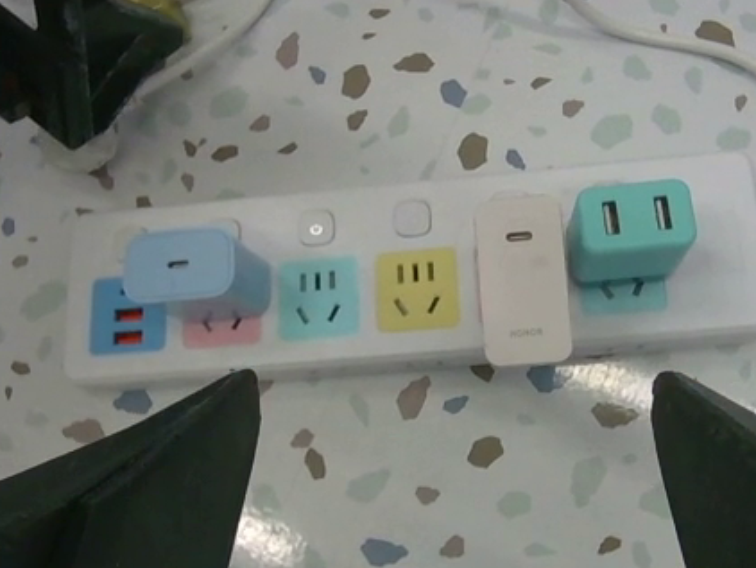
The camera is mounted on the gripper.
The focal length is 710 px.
Prompt: A box must be placed so both the blue adapter at (196, 273) and the white power strip are to its left in the image. Which one should it sit just beside, the blue adapter at (196, 273) or the white power strip?
Response: the white power strip

Prompt: Suppose wrapping paper unrolled sideways across the frame reached the blue adapter at (196, 273) first and the teal adapter at (635, 232) second. Which edge, right or left, did it start at?
Response: left

Prompt: If the white adapter at (522, 280) were shoved to the right across the picture, would it head toward the middle or the edge?
Response: the edge

Prompt: Splitting the picture with one vertical line so the teal adapter at (635, 232) and the white power strip land on different sides, which side gets the white power strip: right or left?
Response: left

